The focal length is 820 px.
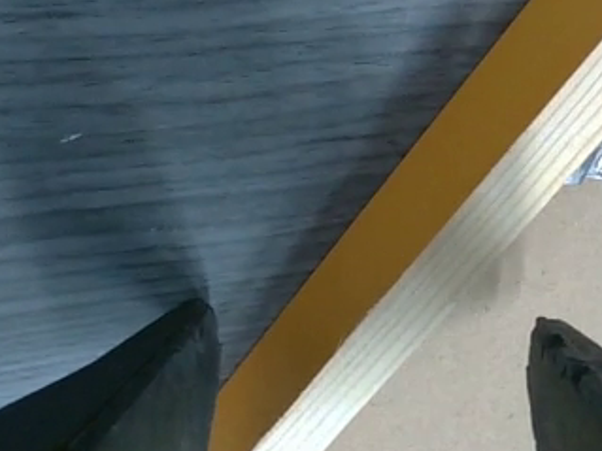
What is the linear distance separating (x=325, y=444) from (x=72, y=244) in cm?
6.0

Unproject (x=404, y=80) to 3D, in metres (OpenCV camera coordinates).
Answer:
(0.017, -0.024, 0.133)

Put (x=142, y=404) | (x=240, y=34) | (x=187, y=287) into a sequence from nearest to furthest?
(x=142, y=404)
(x=240, y=34)
(x=187, y=287)

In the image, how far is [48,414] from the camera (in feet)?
0.29

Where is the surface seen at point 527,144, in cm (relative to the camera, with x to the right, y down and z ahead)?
(3.5, -1.3, 12.4)

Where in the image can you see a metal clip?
(597, 165)

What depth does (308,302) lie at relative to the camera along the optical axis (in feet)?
0.48

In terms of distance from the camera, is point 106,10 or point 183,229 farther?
point 183,229

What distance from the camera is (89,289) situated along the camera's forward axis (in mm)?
143

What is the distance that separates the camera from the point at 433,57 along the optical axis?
5.18 inches

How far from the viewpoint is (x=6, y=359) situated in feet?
0.48

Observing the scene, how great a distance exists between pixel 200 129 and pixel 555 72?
5.5 centimetres

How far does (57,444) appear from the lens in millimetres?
80

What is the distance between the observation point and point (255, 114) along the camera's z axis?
0.13m

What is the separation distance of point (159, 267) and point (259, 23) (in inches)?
1.85

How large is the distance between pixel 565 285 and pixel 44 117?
0.338ft

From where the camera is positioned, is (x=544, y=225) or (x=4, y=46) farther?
(x=544, y=225)

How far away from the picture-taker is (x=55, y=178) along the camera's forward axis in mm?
128
